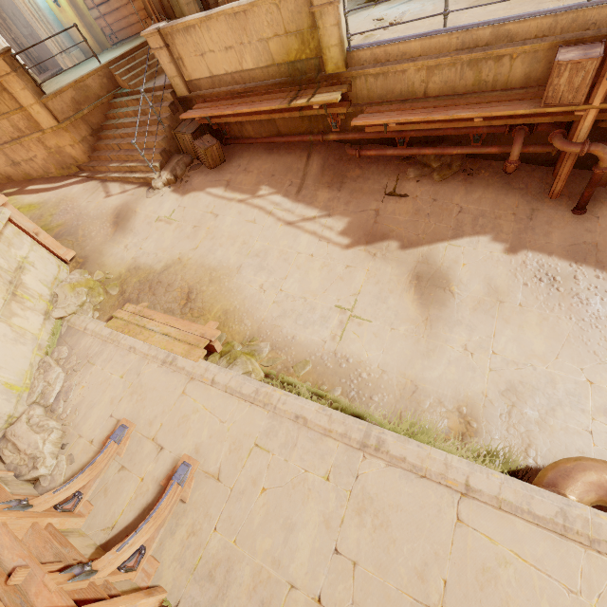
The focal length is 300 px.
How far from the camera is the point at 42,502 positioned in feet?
13.0

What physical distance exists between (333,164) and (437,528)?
7.66 metres

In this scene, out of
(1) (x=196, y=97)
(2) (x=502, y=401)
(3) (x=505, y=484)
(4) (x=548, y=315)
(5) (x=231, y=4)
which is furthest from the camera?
(1) (x=196, y=97)

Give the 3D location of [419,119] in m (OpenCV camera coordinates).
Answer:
(2.32, -3.66, 6.05)

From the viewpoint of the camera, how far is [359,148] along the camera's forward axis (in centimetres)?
752

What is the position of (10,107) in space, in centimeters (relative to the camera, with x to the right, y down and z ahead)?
(-883, -591, 916)

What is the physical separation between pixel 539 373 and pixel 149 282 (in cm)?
806

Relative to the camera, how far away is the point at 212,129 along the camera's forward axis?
30.5 ft

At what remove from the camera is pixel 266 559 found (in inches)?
136

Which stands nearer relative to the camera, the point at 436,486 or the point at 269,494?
the point at 436,486

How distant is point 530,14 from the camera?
16.1 feet

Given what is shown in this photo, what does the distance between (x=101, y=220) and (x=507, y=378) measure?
34.7 feet

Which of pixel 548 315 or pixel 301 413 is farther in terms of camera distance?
pixel 548 315

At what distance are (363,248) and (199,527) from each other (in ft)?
18.8

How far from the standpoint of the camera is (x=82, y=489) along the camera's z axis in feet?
14.6

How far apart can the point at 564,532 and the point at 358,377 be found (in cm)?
300

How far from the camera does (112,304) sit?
23.4 ft

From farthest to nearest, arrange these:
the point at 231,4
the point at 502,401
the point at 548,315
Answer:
the point at 231,4 > the point at 548,315 > the point at 502,401

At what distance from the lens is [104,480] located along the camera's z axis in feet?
14.9

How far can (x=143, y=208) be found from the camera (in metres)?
8.60

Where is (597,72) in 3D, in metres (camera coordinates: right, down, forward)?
(4.75, -3.73, 4.90)

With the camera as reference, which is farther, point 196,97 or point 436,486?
point 196,97

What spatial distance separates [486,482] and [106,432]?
5.49m
